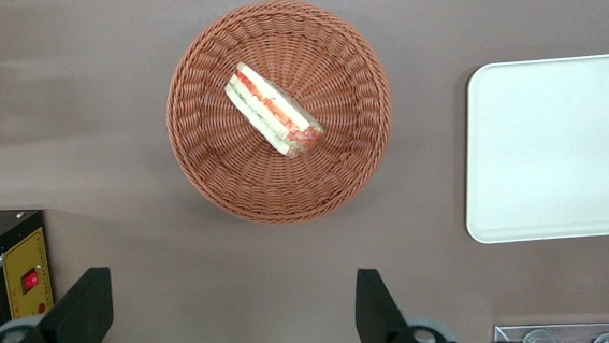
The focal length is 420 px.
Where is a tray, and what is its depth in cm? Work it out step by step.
Pixel: (539, 152)
Endpoints: (537, 60), (537, 240)
Span in pixels = 240 − 60 = 180 px
Real span ≈ 26.7 cm
Depth = focal length × real span ÷ span in pixels = 420 × 26.7 ÷ 180 = 62.3 cm
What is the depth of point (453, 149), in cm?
60.3
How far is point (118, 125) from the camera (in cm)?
60.3
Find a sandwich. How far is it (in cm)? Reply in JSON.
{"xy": [273, 111], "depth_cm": 49.1}
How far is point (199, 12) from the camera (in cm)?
57.1
